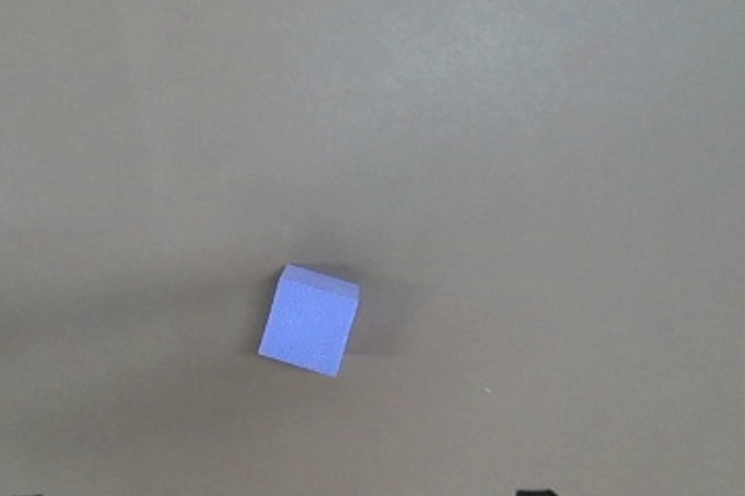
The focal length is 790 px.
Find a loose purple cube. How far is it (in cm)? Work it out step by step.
Pixel: (305, 319)
Edge pixels: (297, 365), (323, 273)
Size in the image = sqrt((323 - 297)^2 + (365 - 273)^2) = 96 px
Real size: about 7.1 cm
Distance = focal length * real size / size in the image = 790 * 7.1 / 96 = 58.4 cm
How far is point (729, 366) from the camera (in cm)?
62.2
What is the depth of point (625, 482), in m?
0.636
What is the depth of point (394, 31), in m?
0.604
